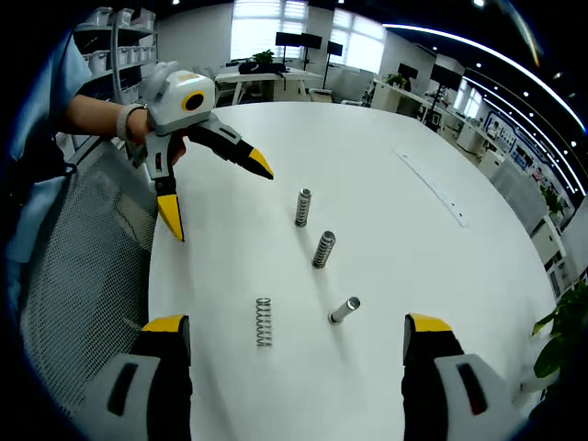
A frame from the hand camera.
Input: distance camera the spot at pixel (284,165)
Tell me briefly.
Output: In camera coordinates, the spot at pixel (284,165) has a depth of 370 millimeters.
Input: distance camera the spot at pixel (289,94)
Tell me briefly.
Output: In camera coordinates, the spot at pixel (289,94) has a depth of 2177 millimeters.
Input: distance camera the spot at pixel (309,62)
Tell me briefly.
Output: In camera coordinates, the spot at pixel (309,62) has a depth of 3164 millimeters.
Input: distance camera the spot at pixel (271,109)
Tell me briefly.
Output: In camera coordinates, the spot at pixel (271,109) has a depth of 607 millimeters.
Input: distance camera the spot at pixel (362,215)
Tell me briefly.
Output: In camera coordinates, the spot at pixel (362,215) has a depth of 304 millimeters.
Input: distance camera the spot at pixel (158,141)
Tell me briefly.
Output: In camera coordinates, the spot at pixel (158,141) has a depth of 164 millimeters.
